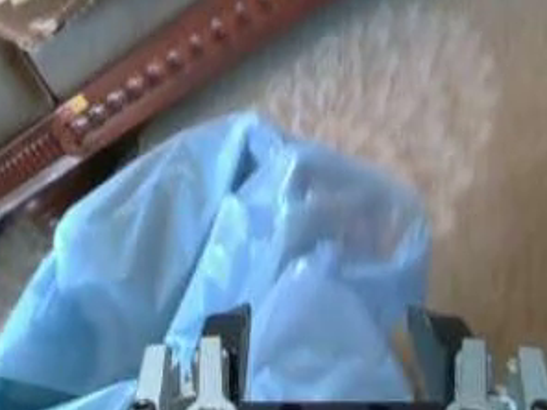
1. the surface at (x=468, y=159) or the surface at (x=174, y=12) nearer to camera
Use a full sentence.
Between the surface at (x=468, y=159) and the surface at (x=174, y=12), the lens is nearest to the surface at (x=468, y=159).
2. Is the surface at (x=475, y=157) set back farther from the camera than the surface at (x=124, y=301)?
Yes.
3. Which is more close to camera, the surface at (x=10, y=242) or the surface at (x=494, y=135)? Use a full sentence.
In this photo, of the surface at (x=10, y=242) and the surface at (x=494, y=135), the one closer to the camera is the surface at (x=494, y=135).
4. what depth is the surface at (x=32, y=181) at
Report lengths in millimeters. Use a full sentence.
Looking through the camera, the surface at (x=32, y=181) is about 1015 mm away.
